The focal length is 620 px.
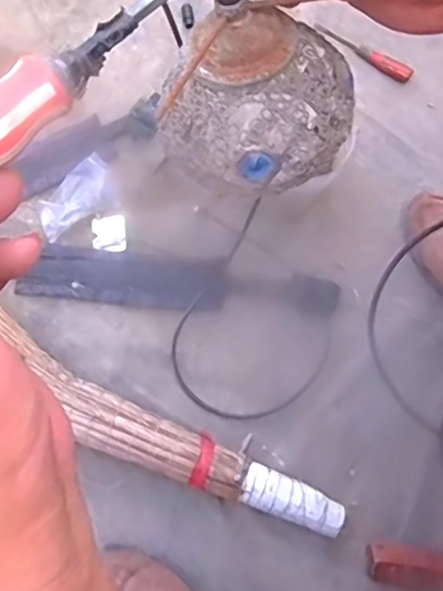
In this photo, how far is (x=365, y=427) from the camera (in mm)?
753

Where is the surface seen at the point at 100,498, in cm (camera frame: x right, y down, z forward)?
(-13.3, 21.2, 71.5)

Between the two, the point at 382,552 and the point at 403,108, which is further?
the point at 403,108

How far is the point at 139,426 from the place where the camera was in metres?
0.688

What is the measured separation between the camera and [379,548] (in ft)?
2.352

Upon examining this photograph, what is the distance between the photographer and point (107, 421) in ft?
2.246

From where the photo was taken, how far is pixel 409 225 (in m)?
0.775

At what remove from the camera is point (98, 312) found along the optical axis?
2.437 feet

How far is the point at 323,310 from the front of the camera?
2.437ft

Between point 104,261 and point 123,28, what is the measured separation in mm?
538

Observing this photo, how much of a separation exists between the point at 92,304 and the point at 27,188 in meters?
0.163

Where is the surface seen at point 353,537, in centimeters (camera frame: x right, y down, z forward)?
(13.5, 24.7, 73.5)

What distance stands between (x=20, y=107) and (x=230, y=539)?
0.618m

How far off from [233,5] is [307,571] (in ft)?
2.052

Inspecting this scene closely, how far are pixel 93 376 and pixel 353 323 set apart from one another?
30.6 centimetres

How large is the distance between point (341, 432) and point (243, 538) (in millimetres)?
155

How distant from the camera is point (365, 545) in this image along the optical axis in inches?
28.99

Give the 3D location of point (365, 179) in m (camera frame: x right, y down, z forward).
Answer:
(0.182, -0.150, 0.797)

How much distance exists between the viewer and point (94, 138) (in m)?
0.733
